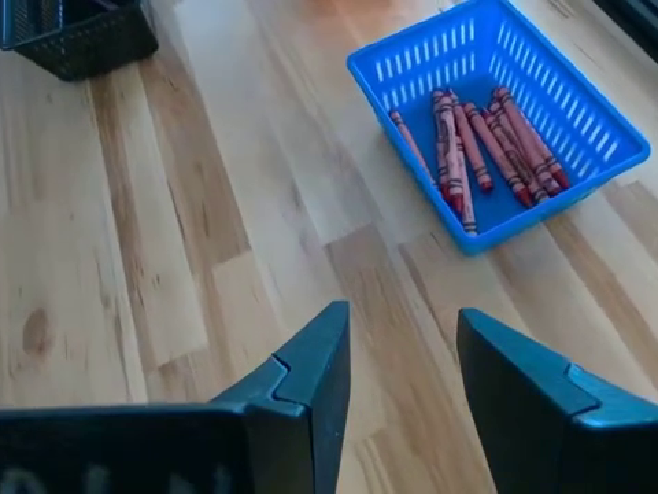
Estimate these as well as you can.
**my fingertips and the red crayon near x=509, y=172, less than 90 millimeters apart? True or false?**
False.

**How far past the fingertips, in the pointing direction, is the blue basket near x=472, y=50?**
9.7 inches.

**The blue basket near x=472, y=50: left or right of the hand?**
Right.

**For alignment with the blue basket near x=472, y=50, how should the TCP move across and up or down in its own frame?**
Right: 2.3 inches and up: 3.0 inches.

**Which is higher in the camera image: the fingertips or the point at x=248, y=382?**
The fingertips.

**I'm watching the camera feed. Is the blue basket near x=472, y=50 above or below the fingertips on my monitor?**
Above.

